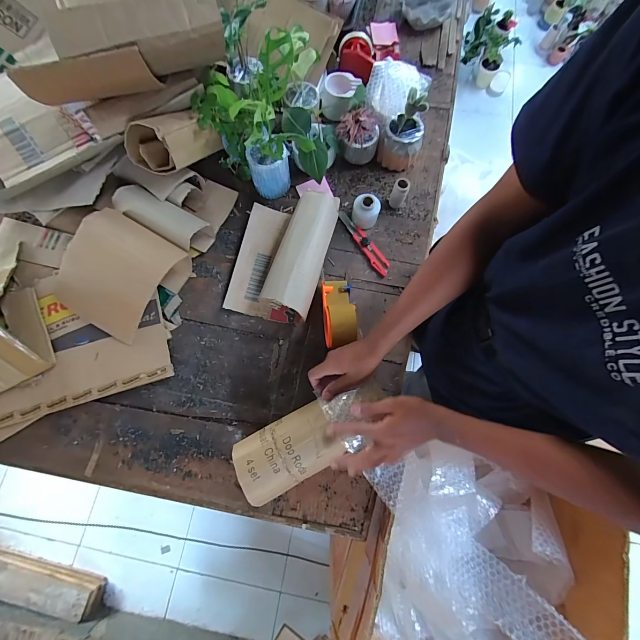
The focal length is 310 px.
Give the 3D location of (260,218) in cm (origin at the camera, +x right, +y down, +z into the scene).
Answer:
(-13.7, -23.4, 71.8)

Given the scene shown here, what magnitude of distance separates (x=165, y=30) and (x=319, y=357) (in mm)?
631

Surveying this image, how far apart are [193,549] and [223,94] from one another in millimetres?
1492

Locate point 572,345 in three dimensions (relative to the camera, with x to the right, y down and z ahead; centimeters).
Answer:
(23.5, 2.4, 29.0)

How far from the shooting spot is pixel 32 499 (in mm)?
1330

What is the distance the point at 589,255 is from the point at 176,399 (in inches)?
26.18

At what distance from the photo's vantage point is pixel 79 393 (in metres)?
0.604

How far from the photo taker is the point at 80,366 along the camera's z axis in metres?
0.617

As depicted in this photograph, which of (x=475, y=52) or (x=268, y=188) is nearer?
(x=268, y=188)

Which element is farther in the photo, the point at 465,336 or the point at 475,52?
the point at 475,52

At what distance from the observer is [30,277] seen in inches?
26.78

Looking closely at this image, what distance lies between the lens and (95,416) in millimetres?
614

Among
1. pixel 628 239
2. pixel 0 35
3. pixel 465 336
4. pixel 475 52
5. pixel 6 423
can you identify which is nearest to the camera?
pixel 628 239

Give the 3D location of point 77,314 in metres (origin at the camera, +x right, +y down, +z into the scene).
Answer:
(-0.491, -0.011, 0.632)

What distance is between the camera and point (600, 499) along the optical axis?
33.7 cm

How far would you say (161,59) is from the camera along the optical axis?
577 millimetres

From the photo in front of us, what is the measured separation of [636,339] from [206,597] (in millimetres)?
1518

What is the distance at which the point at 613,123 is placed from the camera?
22.2 centimetres

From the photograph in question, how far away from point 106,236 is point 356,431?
582mm

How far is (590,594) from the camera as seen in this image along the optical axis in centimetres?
55.4

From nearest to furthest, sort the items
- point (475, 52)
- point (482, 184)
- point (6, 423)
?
point (6, 423) < point (482, 184) < point (475, 52)

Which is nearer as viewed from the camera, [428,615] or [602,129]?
[602,129]

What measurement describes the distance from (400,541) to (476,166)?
1659 millimetres
